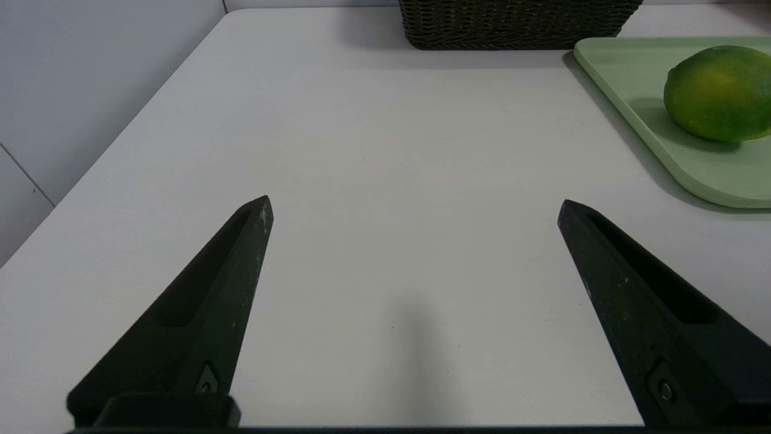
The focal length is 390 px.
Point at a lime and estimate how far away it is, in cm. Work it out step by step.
Location: (719, 93)
Opposite edges: (717, 46), (717, 140)
Apparent span = 140 - 46 = 94 px
Physical span ≈ 6.7 cm
Depth = focal length × physical span / apparent span = 390 × 6.7 / 94 = 27.8 cm
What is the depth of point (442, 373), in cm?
17.5
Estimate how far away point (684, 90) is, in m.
0.286
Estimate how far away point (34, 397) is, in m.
0.171
